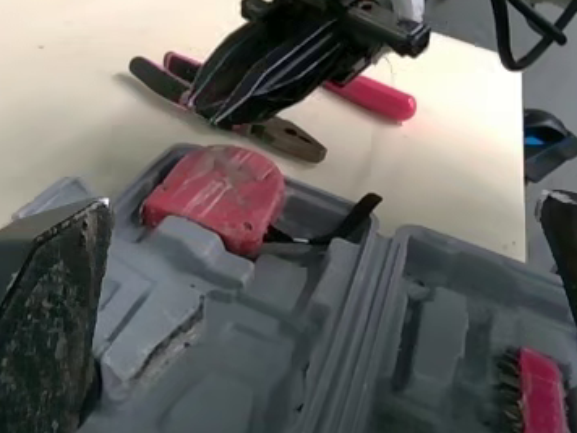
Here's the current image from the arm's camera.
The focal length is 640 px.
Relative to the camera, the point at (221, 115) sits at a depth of 28 centimeters.
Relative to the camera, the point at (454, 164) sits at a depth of 44 centimeters.
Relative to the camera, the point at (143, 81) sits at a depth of 43 centimeters.
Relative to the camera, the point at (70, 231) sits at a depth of 8 centimeters.
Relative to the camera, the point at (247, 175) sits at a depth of 32 centimeters.
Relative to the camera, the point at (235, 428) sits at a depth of 21 centimeters.
